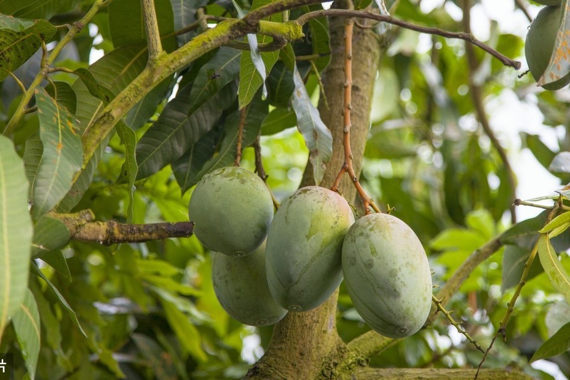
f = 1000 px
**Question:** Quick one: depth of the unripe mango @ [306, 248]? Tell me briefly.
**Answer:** Relative to the camera, the unripe mango @ [306, 248] sits at a depth of 100.5 centimeters.

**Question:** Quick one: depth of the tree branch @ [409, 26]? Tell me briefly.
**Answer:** Relative to the camera, the tree branch @ [409, 26] sits at a depth of 97.8 centimeters.

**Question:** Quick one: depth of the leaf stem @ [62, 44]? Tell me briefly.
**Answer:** Relative to the camera, the leaf stem @ [62, 44] sits at a depth of 97.0 centimeters.

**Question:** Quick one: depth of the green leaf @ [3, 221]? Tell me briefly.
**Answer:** Relative to the camera, the green leaf @ [3, 221] sits at a depth of 76.0 centimeters.

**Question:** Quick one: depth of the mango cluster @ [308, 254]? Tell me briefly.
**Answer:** Relative to the camera, the mango cluster @ [308, 254] sits at a depth of 100.5 centimeters.

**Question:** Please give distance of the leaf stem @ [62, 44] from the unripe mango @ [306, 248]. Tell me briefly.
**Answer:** distance from the leaf stem @ [62, 44] to the unripe mango @ [306, 248] is roughly 31.2 centimeters

